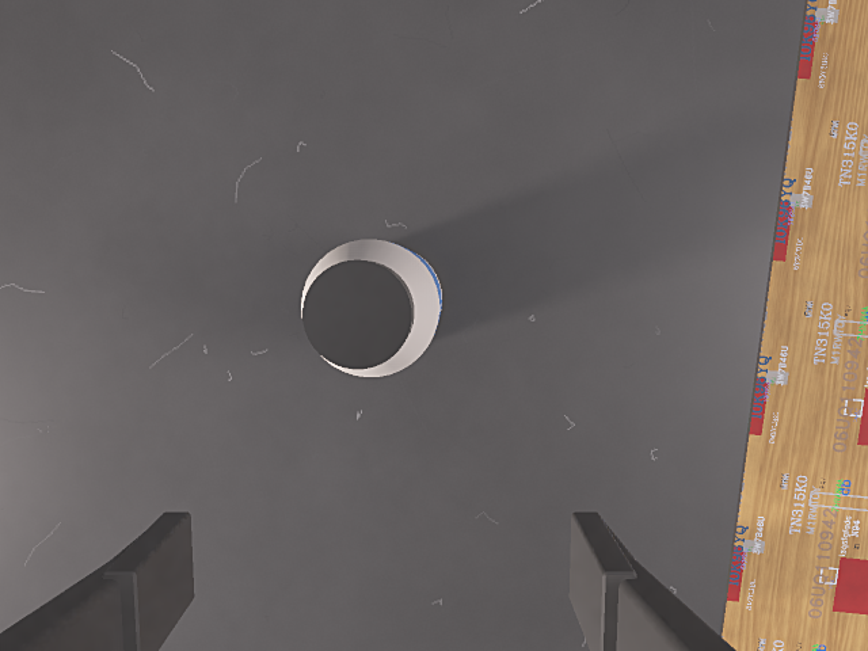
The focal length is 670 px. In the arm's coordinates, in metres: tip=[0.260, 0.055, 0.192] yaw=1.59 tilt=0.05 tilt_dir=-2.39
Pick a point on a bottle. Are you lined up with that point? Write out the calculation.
Bottle: at (370, 307)
Spot straight below the gripper: (412, 432)
Gap right in the image: about -0.006 m
Gap up in the image: about 0.057 m
Image right, in the arm's axes = (cos(yaw), sin(yaw)) = (cos(1.59), sin(1.59)) = (-0.019, 1.000)
Image up, in the arm's axes = (-sin(yaw), cos(yaw)) = (-1.000, -0.019)
Move = gap right * image right + gap up * image up = -0.006 * (-0.019, 1.000) + 0.057 * (-1.000, -0.019) = (-0.057, -0.007) m
New position = tip + move = (0.260, 0.055) + (-0.057, -0.007) = (0.203, 0.048) m
Distance to move = sqrt((-0.057)^2 + (-0.007)^2) = 0.057 m
Lined up (within 0.02 m)? 0.057 >= 0.02, so no
